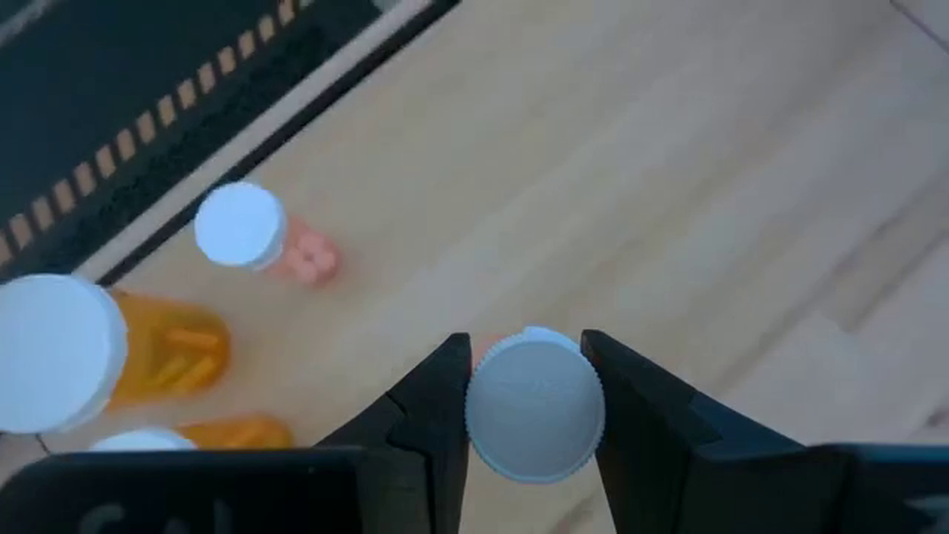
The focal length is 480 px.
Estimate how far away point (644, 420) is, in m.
0.07
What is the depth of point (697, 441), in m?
0.06
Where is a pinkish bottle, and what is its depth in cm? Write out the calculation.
Pixel: (255, 238)
Edge pixels: (260, 270), (276, 199)
Size in the image = sqrt((276 - 260)^2 + (270 - 199)^2) = 73 px
Physical size ≈ 2.2 cm
Distance from the camera = focal length * physical size / size in the image = 480 * 2.2 / 73 = 14.5 cm
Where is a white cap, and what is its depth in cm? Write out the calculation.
Pixel: (64, 346)
Edge pixels: (63, 276), (63, 429)
Size in the image = 429 - 276 = 153 px
Physical size ≈ 4.2 cm
Distance from the camera = focal length * physical size / size in the image = 480 * 4.2 / 153 = 13.2 cm
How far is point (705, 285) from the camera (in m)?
0.19
